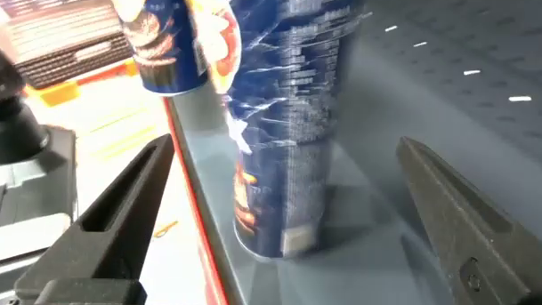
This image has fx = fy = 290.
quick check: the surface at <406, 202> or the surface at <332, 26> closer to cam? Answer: The surface at <332, 26>
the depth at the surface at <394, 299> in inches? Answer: 8.2 inches
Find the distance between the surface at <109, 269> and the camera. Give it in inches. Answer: 2.8 inches
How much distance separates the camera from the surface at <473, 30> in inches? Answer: 11.5 inches
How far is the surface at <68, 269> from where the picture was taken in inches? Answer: 2.6 inches
